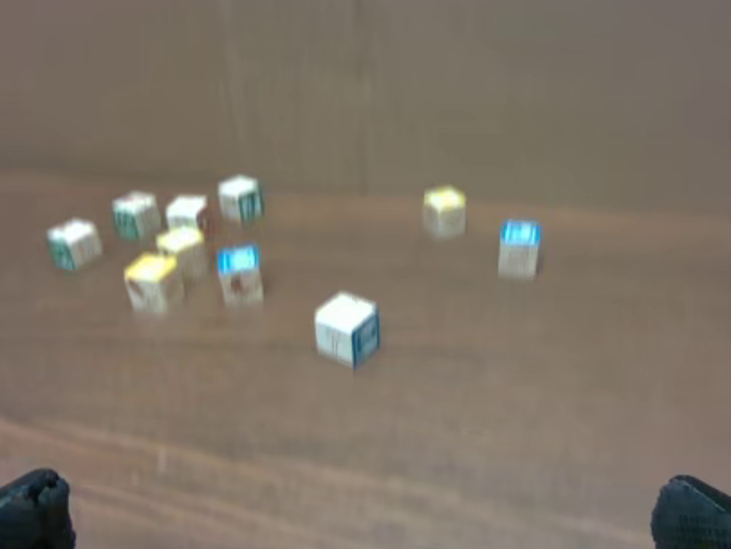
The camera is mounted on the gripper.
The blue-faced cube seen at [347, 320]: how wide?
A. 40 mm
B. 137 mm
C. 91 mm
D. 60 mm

A

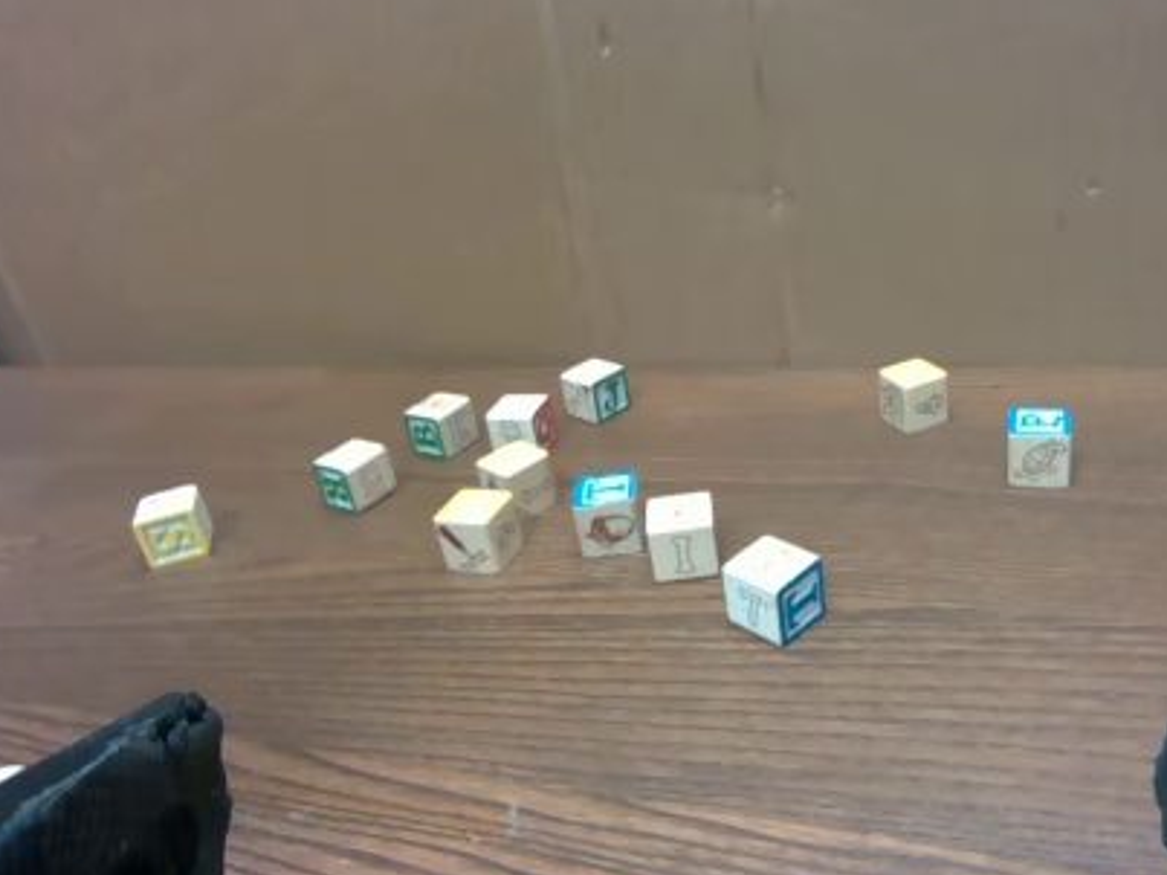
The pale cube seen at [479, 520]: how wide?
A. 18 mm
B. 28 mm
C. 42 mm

C

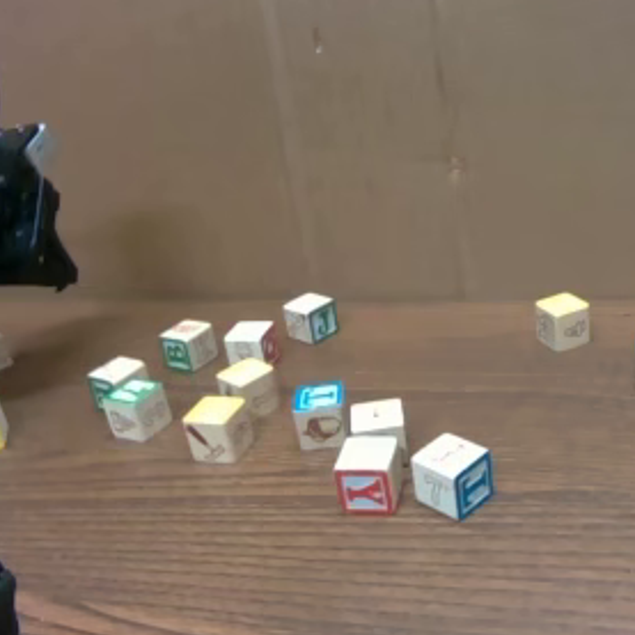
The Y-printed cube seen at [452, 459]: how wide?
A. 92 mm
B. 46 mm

B

